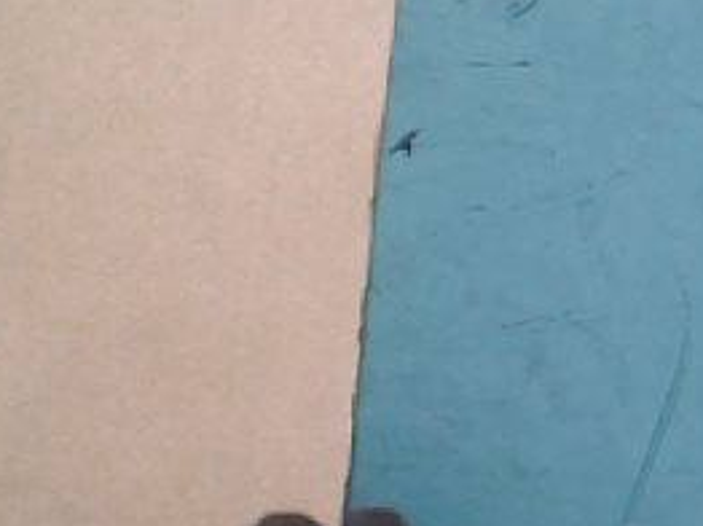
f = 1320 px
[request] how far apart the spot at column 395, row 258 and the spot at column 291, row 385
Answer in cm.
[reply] 2.8 centimeters
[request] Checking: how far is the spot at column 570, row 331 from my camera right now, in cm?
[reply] 22.2 centimeters
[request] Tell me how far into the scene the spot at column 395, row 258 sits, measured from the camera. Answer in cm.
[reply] 22.4 centimeters
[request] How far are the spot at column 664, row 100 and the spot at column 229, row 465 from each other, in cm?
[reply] 9.7 centimeters
